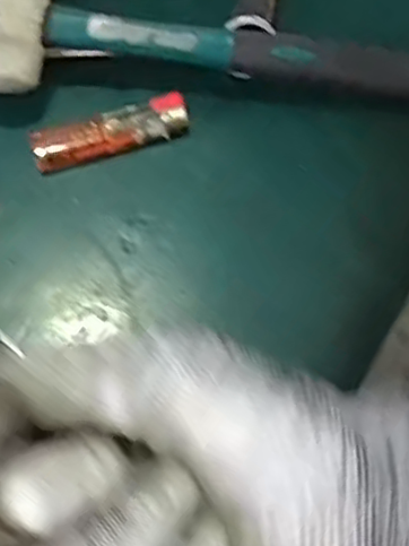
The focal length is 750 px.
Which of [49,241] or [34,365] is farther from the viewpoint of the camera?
[49,241]

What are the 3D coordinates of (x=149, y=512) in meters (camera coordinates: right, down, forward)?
(-0.014, 0.059, 0.184)

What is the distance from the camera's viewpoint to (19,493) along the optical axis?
177mm

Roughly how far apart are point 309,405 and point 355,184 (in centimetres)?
22.7

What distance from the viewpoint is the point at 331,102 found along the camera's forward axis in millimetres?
405

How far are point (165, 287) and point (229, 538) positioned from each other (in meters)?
0.203

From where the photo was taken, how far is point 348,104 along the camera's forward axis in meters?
0.407

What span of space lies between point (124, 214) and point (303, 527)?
0.786 ft

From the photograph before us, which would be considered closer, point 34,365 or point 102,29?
point 34,365

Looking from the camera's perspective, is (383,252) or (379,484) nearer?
(379,484)

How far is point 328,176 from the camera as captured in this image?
40.6 centimetres

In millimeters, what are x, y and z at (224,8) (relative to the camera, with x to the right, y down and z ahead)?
(11, -157, 444)

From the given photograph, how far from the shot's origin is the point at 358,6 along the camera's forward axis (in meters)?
0.559

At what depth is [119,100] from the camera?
42.4cm

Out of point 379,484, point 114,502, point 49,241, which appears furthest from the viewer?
point 49,241

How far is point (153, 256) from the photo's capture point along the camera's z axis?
0.395 meters

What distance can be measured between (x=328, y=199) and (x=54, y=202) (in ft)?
0.481

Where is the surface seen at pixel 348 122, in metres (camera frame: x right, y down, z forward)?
(0.077, -0.081, 0.407)

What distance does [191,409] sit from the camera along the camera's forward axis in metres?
0.191

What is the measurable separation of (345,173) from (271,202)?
0.042 meters

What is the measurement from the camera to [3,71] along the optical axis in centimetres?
38.1

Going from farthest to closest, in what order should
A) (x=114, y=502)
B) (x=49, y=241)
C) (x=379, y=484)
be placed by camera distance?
(x=49, y=241) > (x=379, y=484) > (x=114, y=502)

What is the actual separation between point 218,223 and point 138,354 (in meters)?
0.212
